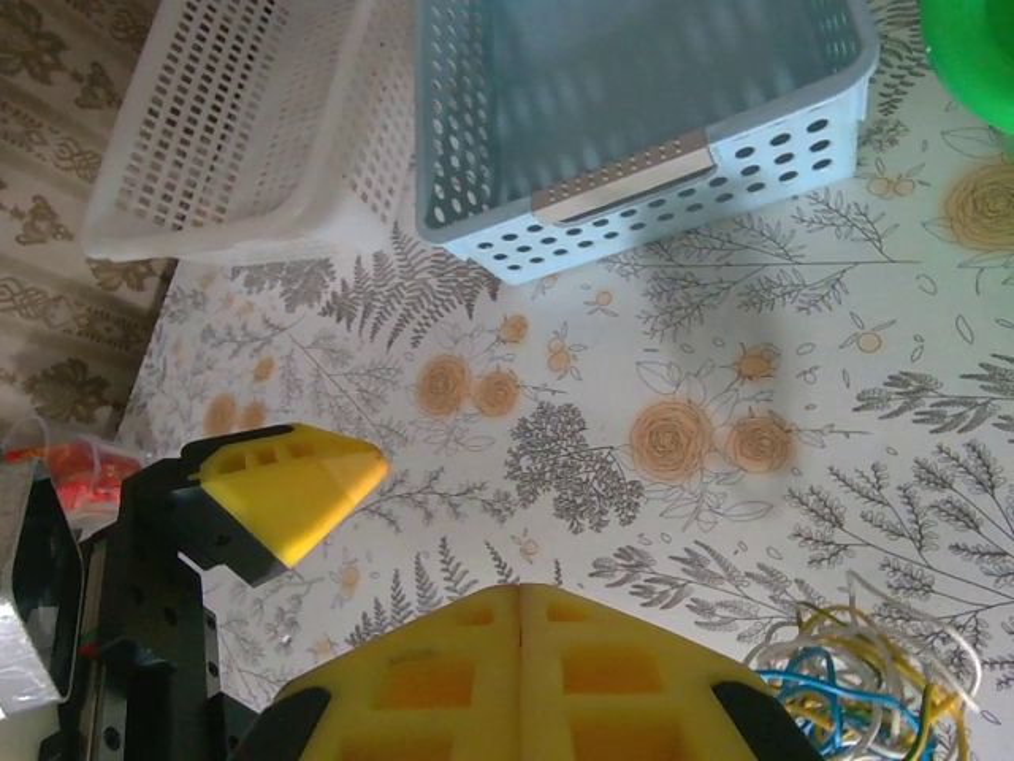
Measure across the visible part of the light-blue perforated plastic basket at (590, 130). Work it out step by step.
True size ≈ 21.1 cm
Opposite edges: (417, 141), (856, 141)
Size in pixels = 856 − 417 = 439 px
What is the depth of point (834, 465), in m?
0.264
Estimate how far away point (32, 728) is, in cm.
15.2
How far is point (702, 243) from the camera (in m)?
0.324
